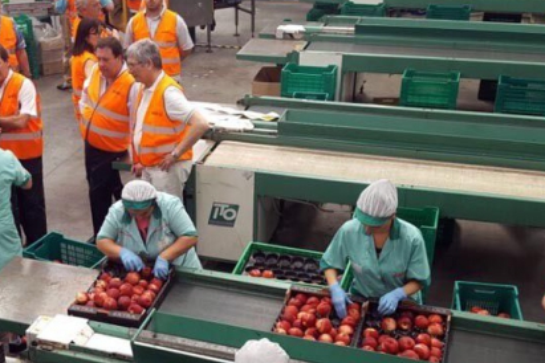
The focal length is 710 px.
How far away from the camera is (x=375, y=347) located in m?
3.35

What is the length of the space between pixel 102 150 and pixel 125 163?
0.25 meters

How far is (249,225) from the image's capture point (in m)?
5.52

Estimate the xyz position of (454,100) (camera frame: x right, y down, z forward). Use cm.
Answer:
(183, -82, 729)

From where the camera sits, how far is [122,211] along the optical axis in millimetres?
4095

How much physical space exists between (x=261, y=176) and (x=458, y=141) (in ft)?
5.43

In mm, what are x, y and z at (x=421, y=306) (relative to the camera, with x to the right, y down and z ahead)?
(748, 633, 3578)

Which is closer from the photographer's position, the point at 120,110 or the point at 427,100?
the point at 120,110

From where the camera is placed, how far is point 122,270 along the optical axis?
4.00 meters

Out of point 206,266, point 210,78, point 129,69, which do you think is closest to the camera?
point 129,69

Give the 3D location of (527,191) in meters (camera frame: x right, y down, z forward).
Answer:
(1.84, 0.08, 5.20)

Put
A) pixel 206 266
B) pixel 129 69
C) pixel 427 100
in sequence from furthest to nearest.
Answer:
pixel 427 100
pixel 206 266
pixel 129 69

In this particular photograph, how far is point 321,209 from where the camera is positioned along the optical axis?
7046mm

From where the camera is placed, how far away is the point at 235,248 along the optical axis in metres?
5.63

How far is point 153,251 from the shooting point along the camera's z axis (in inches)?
162

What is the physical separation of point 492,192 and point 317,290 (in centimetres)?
205

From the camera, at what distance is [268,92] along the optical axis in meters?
8.34

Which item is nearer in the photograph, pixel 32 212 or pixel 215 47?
pixel 32 212

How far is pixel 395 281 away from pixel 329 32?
5234 mm

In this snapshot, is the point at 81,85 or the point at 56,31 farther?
the point at 56,31

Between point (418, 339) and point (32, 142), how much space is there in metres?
3.40

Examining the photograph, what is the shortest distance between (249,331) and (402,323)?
33.3 inches

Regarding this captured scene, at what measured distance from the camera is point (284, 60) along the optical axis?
25.4 ft
